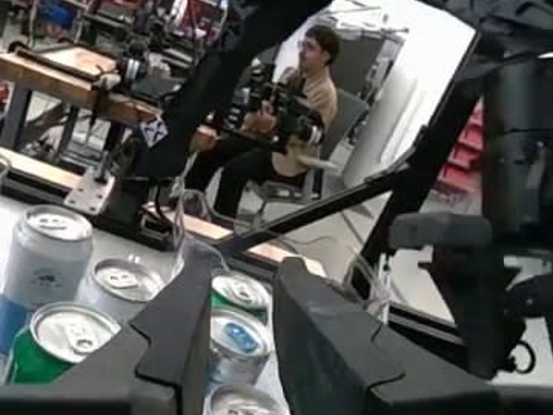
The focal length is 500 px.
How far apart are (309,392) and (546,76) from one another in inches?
12.97

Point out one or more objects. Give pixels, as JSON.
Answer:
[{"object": "person", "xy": [323, 83]}]

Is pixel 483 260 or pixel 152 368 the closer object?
pixel 152 368

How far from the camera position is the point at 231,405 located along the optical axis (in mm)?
282

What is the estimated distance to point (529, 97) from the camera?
0.343 metres

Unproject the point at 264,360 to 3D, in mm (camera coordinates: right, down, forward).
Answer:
(-9, 100, 330)

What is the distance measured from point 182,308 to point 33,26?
4761mm

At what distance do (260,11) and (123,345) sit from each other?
516 mm

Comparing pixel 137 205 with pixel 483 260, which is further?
pixel 137 205

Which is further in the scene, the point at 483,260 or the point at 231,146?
the point at 231,146

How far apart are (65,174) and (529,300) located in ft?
2.280

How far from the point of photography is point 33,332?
260mm

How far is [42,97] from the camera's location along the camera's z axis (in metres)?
1.906

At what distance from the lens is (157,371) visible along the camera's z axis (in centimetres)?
6.0

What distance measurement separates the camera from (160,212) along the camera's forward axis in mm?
722

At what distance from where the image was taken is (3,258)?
1.700 feet

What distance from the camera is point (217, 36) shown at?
569mm

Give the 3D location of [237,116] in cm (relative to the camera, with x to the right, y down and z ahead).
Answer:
(-17.7, -39.8, 216.3)
